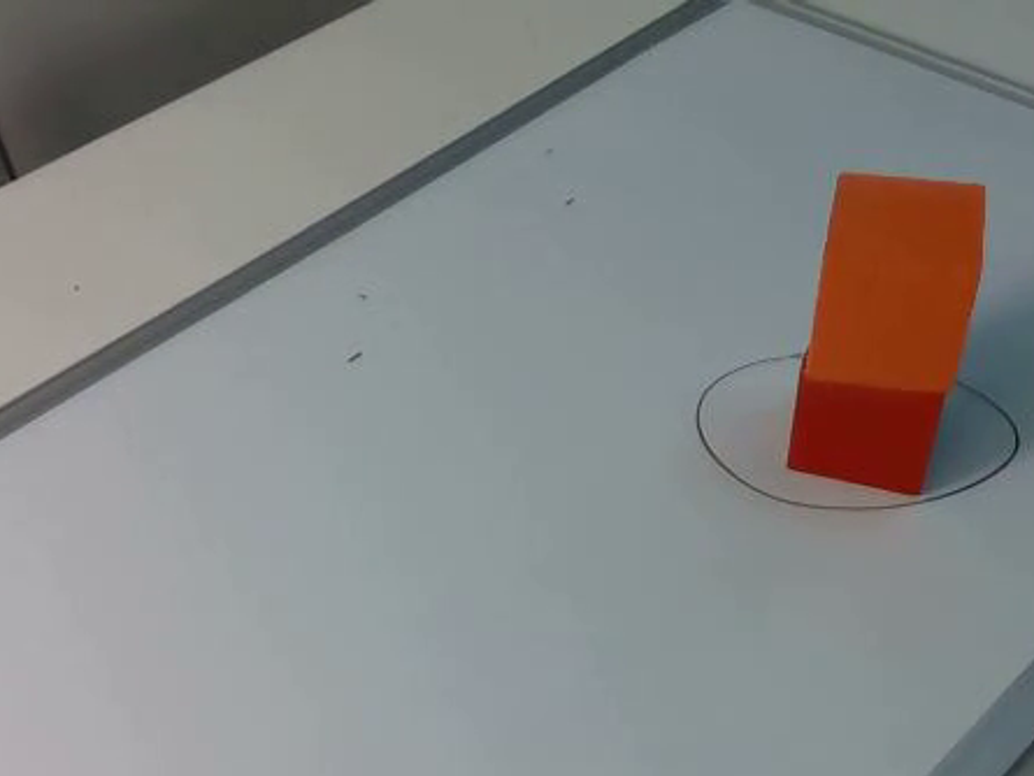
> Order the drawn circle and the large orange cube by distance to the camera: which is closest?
The large orange cube
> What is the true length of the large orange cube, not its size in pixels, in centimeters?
10.9cm
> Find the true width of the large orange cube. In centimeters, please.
5.0cm
